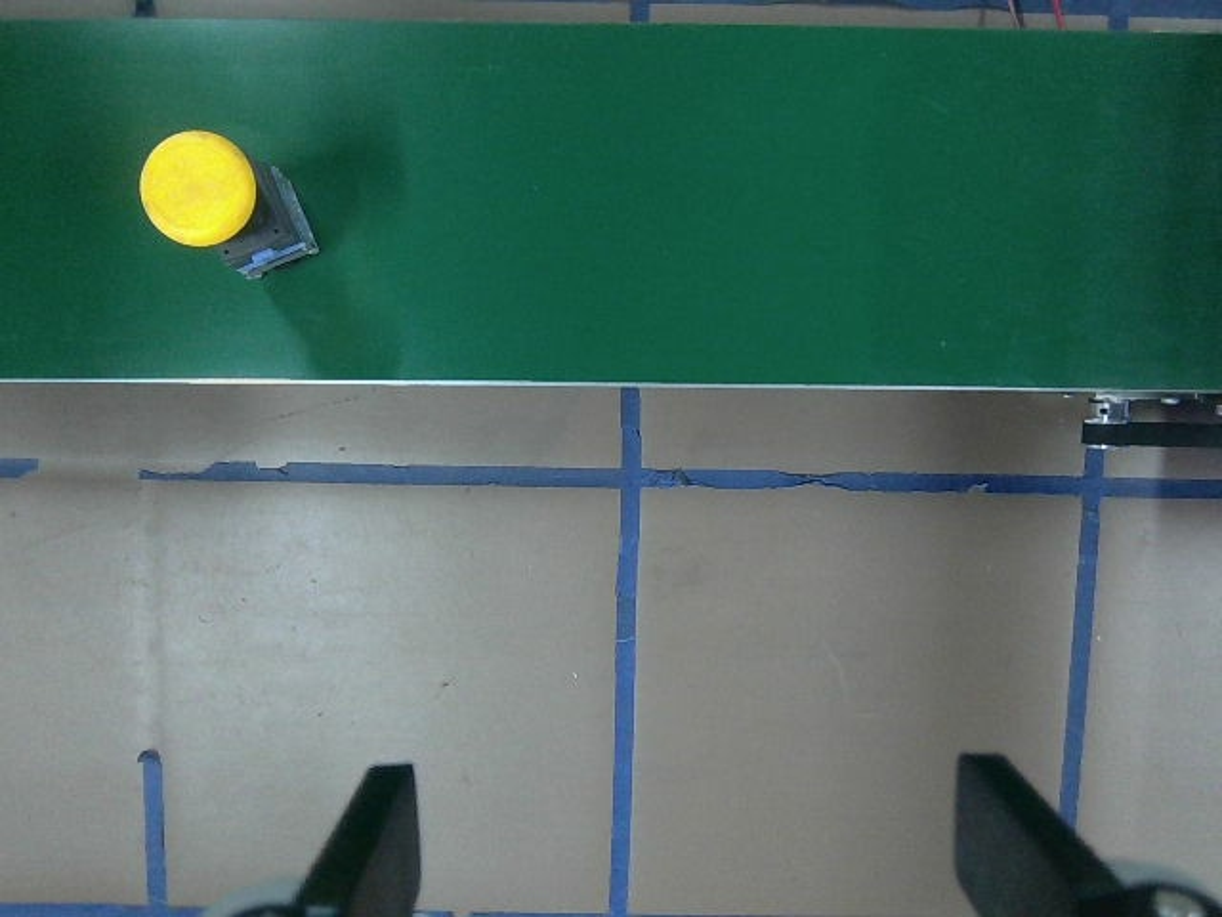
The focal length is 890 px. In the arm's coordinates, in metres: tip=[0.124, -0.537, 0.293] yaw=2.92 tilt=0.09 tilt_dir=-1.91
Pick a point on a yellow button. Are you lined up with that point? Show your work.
Yellow button: at (197, 180)
Where the gripper would land: (634, 558)
Offset right in the picture ≈ -0.155 m
Offset up in the picture ≈ 0.156 m
Picture right, in the arm's axes = (cos(yaw), sin(yaw)) = (cos(2.92), sin(2.92)) = (-0.976, 0.220)
Picture up, in the arm's axes = (-sin(yaw), cos(yaw)) = (-0.220, -0.976)
Move = offset right · picture right + offset up · picture up = -0.155 · (-0.976, 0.220) + 0.156 · (-0.220, -0.976) = (0.117, -0.186) m
Goal = tip + move = (0.124, -0.537) + (0.117, -0.186) = (0.241, -0.723) m
Length of the move = √(0.117² + (-0.186)²) = 0.220 m
Lined up (within 0.02 m)? 0.220 ≥ 0.02, so no
